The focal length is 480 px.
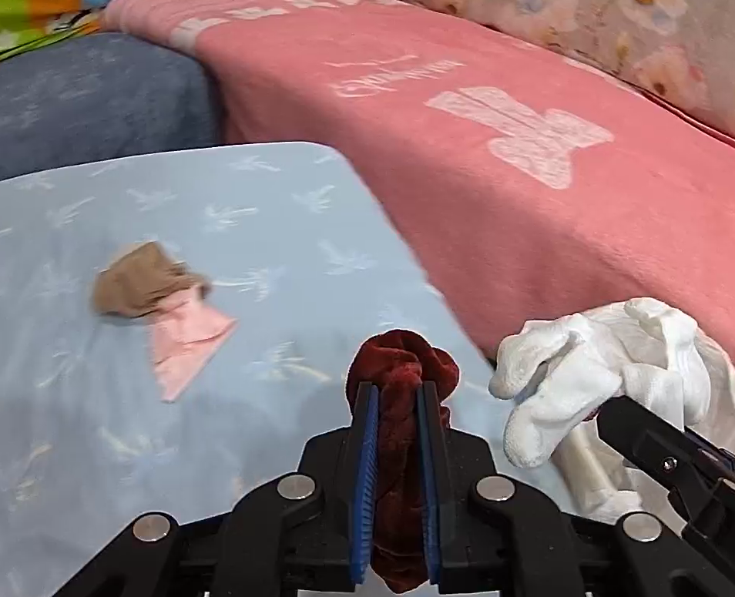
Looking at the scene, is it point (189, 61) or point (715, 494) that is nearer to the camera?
point (715, 494)

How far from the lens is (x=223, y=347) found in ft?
1.069

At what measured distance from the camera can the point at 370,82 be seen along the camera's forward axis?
1.923 feet

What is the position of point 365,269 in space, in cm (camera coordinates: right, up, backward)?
(-0.2, 2.4, -40.6)

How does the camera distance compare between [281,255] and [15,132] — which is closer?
[281,255]

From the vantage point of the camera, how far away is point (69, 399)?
0.270m

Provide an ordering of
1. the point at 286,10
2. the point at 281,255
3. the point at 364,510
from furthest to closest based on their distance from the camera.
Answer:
the point at 286,10
the point at 281,255
the point at 364,510

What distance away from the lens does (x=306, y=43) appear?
674 millimetres

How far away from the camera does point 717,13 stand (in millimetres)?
628

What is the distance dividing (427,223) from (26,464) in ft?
1.557

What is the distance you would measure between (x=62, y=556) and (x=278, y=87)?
611 mm

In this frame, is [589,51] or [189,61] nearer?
[189,61]

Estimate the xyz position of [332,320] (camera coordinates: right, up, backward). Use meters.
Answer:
(-0.027, -0.016, -0.361)

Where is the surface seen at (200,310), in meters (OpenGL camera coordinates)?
(-0.119, -0.010, -0.325)

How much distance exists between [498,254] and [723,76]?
29.38 inches

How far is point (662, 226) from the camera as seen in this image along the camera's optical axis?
0.478 m

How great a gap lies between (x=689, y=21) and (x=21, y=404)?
3.878 ft

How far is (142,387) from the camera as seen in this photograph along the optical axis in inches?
11.42

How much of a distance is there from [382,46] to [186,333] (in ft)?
2.046

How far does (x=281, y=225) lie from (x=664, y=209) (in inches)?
18.25

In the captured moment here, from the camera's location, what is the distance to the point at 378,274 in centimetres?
40.5

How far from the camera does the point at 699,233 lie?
1.588 feet

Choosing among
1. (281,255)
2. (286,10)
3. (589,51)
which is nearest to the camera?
(281,255)
